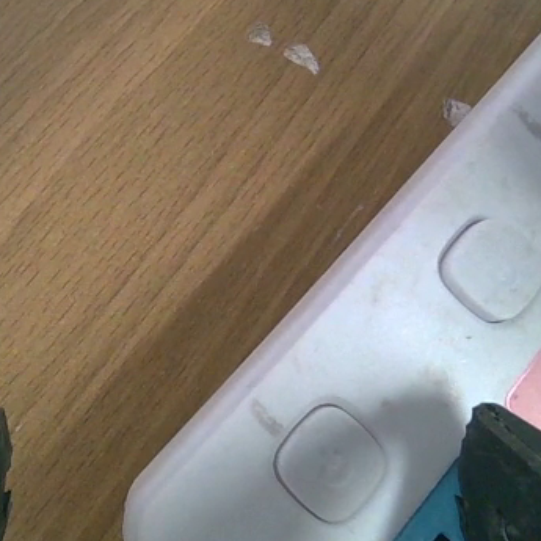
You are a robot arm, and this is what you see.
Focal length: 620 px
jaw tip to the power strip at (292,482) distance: 1.0 cm
